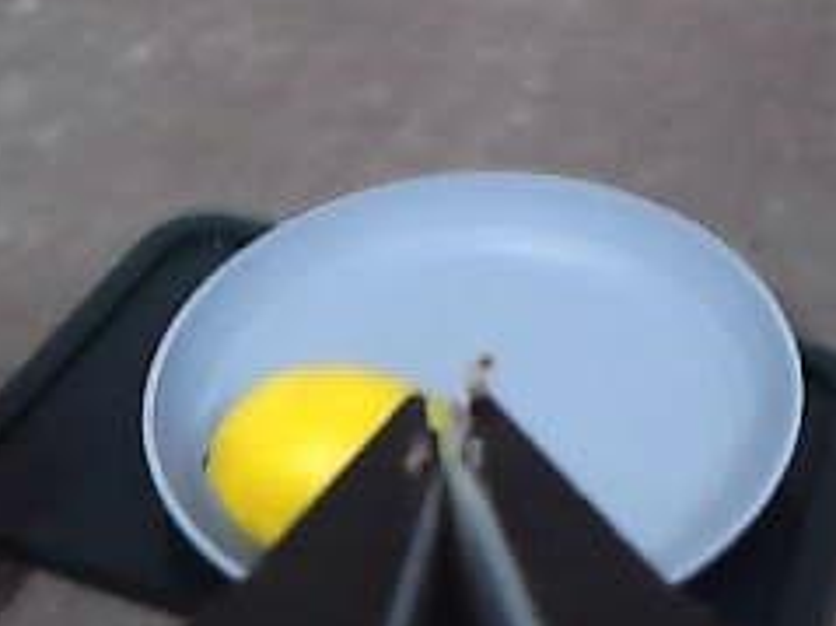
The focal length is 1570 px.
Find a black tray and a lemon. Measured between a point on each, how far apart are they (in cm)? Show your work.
Black tray: pixel (43, 477), depth ≈ 48.5 cm
Lemon: pixel (306, 417), depth ≈ 42.6 cm
Gap in the image plane ≈ 9.1 cm
Depth gap = 48.5 − 42.6 = 5.9 cm
Total distance = √(gap in the image plane² + depth gap²) = √(9.1² + 5.9²) = 10.8 cm
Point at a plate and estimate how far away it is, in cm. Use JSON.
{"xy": [648, 361], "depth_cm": 50.2}
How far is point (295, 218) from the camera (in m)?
0.540
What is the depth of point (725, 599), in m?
0.436
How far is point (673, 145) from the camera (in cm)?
62.6
